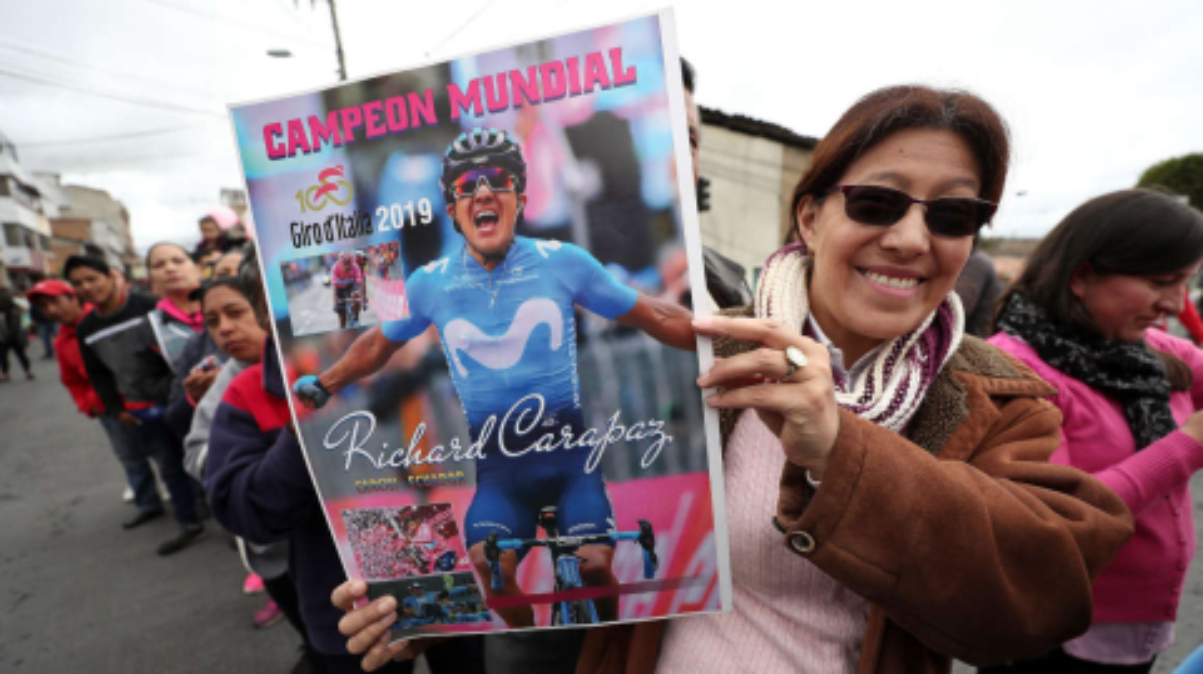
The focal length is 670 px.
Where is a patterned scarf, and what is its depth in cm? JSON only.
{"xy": [890, 357], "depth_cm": 66.4}
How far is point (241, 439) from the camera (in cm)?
81.7
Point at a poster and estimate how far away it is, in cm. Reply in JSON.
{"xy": [497, 329], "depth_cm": 53.7}
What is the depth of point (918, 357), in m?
0.664
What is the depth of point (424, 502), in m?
0.590
